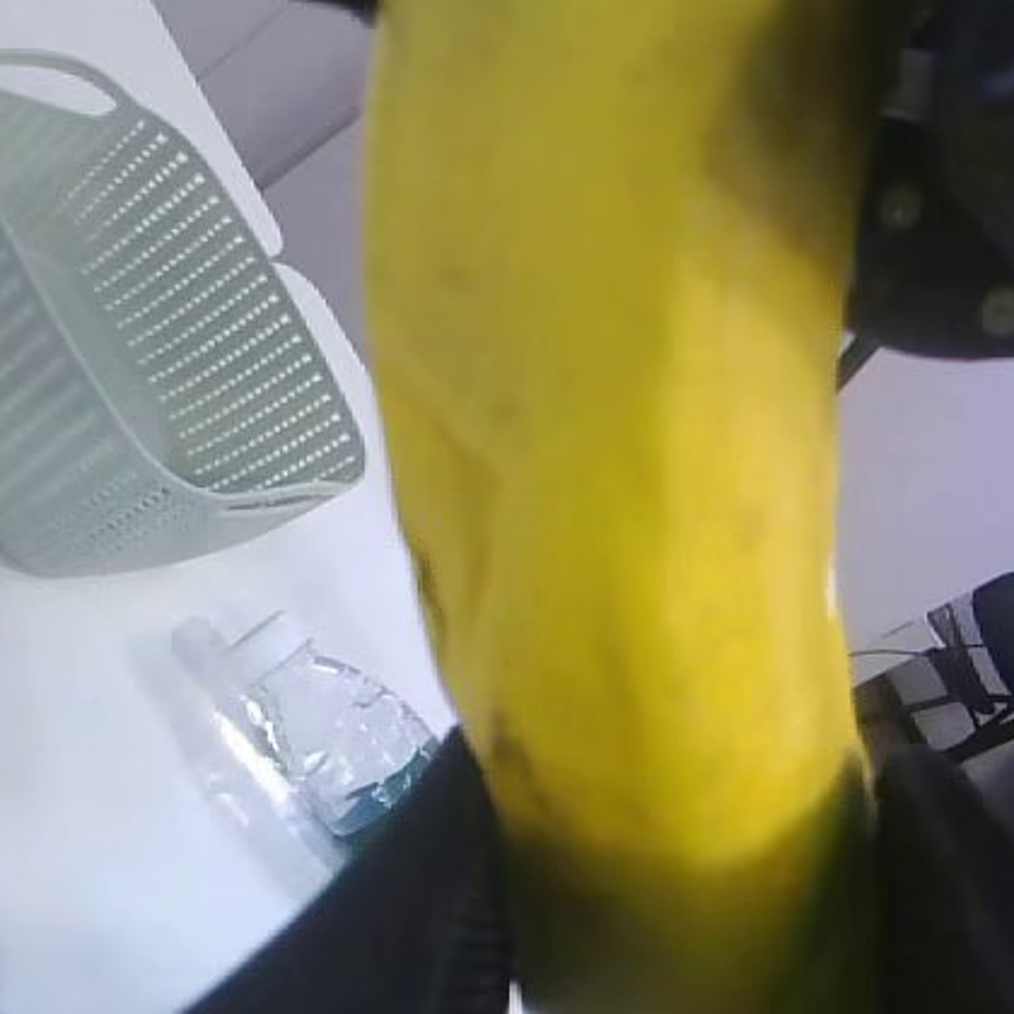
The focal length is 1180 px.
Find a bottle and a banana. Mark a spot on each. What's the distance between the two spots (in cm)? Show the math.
Bottle: pixel (344, 737), depth: about 53.4 cm
Banana: pixel (616, 165), depth: about 7.8 cm
Difference in the image plane: about 19.1 cm
Depth difference = 53.4 - 7.8 = 45.6 cm
Distance = sqrt(difference in the image plane^2 + depth difference^2) = sqrt(19.1^2 + 45.6^2) = 49.4 cm
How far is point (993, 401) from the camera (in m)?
1.625
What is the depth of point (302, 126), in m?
1.758
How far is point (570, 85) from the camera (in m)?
0.078
